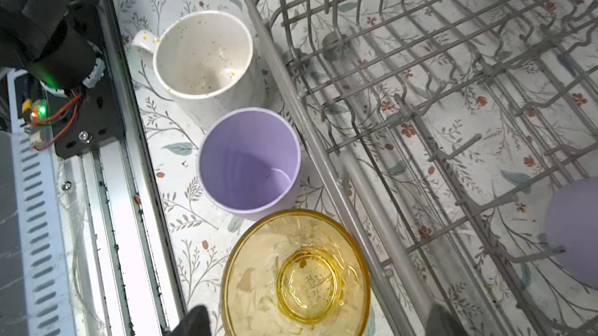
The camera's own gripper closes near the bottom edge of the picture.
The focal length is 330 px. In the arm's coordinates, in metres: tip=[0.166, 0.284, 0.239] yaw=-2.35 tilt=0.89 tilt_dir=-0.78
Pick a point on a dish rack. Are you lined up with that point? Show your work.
Dish rack: at (491, 51)
Where the gripper would land, going straight down: (316, 302)
Error right in the image ≈ 0.214 m
Error up in the image ≈ 0.258 m
Image right, in the arm's axes = (cos(yaw), sin(yaw)) = (cos(-2.35), sin(-2.35)) = (-0.703, -0.711)
Image up, in the arm's axes = (-sin(yaw), cos(yaw)) = (0.711, -0.703)
Move = error right · image right + error up · image up = 0.214 · (-0.703, -0.711) + 0.258 · (0.711, -0.703) = (0.033, -0.334) m
Goal = tip + move = (0.166, 0.284) + (0.033, -0.334) = (0.199, -0.050) m
Length of the move = √(0.033² + (-0.334)²) = 0.336 m
Lined up (within 0.02 m)? 0.336 ≥ 0.02, so no
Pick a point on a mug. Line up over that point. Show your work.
Mug: at (204, 53)
Where the gripper would land, going straight down: (316, 302)
Error right in the image ≈ -0.119 m
Error up in the image ≈ 0.227 m
Image right, in the arm's axes = (cos(yaw), sin(yaw)) = (cos(-2.35), sin(-2.35)) = (-0.703, -0.711)
Image up, in the arm's axes = (-sin(yaw), cos(yaw)) = (0.711, -0.703)
Move = error right · image right + error up · image up = -0.119 · (-0.703, -0.711) + 0.227 · (0.711, -0.703) = (0.245, -0.075) m
Goal = tip + move = (0.166, 0.284) + (0.245, -0.075) = (0.411, 0.209) m
Length of the move = √(0.245² + (-0.075)²) = 0.256 m
Lined up to begin with (within 0.02 m)? 0.256 ≥ 0.02, so no
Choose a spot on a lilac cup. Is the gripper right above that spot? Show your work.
Lilac cup: at (249, 153)
Where the gripper would land, going straight down: (316, 302)
Error right in the image ≈ -0.064 m
Error up in the image ≈ 0.123 m
Image right, in the arm's axes = (cos(yaw), sin(yaw)) = (cos(-2.35), sin(-2.35)) = (-0.703, -0.711)
Image up, in the arm's axes = (-sin(yaw), cos(yaw)) = (0.711, -0.703)
Move = error right · image right + error up · image up = -0.064 · (-0.703, -0.711) + 0.123 · (0.711, -0.703) = (0.132, -0.041) m
Goal = tip + move = (0.166, 0.284) + (0.132, -0.041) = (0.298, 0.243) m
Length of the move = √(0.132² + (-0.041)²) = 0.138 m
Lined up (within 0.02 m)? 0.138 ≥ 0.02, so no
